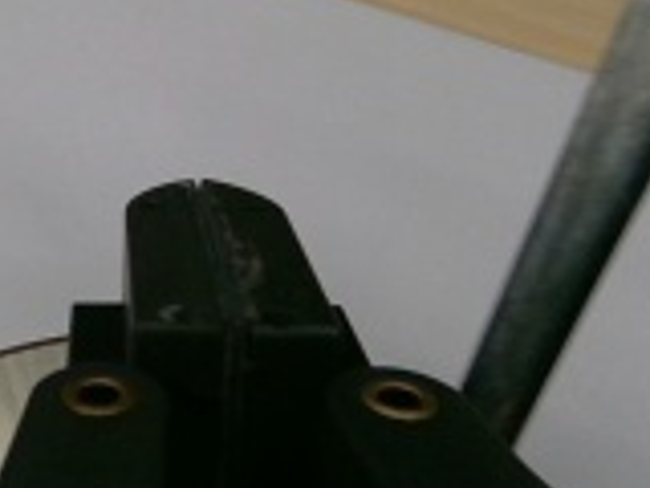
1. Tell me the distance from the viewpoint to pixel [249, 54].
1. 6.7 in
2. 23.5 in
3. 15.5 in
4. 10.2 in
4. 10.2 in
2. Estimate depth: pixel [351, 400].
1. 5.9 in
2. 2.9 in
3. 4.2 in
2. 2.9 in
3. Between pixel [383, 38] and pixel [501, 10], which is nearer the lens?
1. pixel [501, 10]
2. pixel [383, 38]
2. pixel [383, 38]
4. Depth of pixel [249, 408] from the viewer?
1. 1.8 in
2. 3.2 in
2. 3.2 in
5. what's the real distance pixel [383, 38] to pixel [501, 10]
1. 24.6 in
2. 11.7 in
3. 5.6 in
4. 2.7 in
4. 2.7 in
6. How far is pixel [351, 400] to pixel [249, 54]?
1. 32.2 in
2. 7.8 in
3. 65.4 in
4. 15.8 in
2. 7.8 in
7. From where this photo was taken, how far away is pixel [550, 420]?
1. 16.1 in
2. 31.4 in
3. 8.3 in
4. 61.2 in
3. 8.3 in
